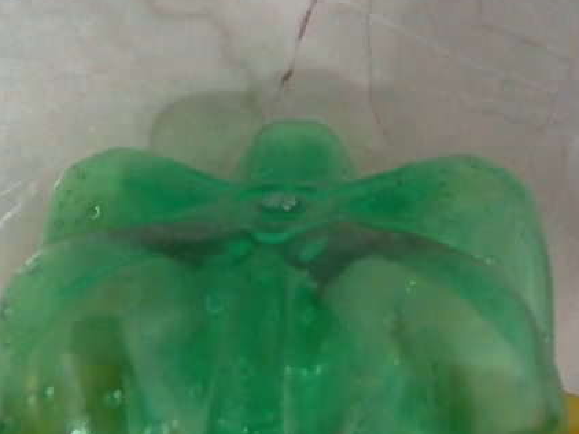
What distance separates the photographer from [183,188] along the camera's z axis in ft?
0.265

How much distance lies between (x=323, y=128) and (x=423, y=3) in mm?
26

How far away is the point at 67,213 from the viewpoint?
81mm

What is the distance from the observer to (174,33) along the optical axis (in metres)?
0.079

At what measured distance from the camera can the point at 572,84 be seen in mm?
97

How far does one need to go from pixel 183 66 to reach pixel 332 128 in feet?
0.087

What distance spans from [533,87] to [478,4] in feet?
0.062

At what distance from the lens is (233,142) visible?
3.42 inches

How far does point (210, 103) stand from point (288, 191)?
19 millimetres

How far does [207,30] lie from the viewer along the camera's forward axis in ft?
0.261

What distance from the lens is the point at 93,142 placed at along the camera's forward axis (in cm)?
8.2

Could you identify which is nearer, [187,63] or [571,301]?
[187,63]

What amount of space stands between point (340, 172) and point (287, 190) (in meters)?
0.012

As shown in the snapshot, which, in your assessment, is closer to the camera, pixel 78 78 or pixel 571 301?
pixel 78 78

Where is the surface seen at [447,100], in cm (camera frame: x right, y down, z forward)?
(2.7, -2.0, 9.3)

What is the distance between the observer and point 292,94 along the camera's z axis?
8.6cm

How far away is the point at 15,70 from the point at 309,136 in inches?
1.78

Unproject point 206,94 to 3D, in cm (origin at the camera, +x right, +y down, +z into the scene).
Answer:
(-1.3, -1.9, 8.3)

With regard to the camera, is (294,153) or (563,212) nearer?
(294,153)

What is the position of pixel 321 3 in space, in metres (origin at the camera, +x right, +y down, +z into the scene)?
(0.005, -0.033, 0.082)

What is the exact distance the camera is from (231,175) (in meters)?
0.089
